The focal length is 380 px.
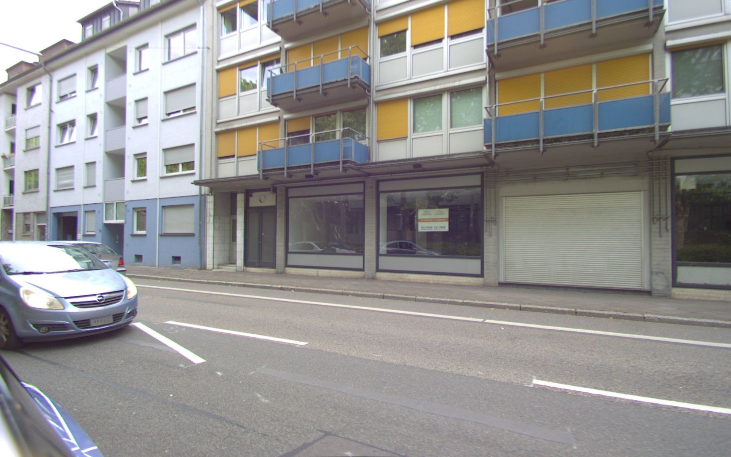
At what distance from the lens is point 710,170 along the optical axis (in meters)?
8.93

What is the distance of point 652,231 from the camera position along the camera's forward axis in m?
9.38

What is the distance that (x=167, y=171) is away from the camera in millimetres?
19133

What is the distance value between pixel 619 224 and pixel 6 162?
37.7m

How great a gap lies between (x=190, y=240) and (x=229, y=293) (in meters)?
7.71

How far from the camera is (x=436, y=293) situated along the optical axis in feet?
34.0

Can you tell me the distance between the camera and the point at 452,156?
35.5 feet

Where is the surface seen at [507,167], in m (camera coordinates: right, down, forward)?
(4.27, -1.67, 10.97)

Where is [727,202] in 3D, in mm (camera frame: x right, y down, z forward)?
(14850, -989, 15360)

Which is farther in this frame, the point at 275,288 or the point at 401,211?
the point at 401,211

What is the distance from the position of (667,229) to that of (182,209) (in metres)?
18.2

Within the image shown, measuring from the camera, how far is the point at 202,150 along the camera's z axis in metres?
17.2

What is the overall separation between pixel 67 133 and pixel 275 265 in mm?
18890

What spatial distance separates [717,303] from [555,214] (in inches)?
151

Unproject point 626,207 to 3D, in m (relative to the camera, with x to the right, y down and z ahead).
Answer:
(6.79, -0.48, 9.67)

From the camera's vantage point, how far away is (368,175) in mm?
13039

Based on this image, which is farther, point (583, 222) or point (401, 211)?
point (401, 211)

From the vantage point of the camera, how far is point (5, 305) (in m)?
5.11

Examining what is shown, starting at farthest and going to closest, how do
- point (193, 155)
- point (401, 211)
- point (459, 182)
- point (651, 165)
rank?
point (401, 211) → point (193, 155) → point (459, 182) → point (651, 165)

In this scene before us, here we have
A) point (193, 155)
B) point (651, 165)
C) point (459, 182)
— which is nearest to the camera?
point (651, 165)

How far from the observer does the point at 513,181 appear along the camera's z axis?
10923 mm

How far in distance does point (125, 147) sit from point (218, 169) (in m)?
7.35

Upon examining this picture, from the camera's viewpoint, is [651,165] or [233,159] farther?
[233,159]
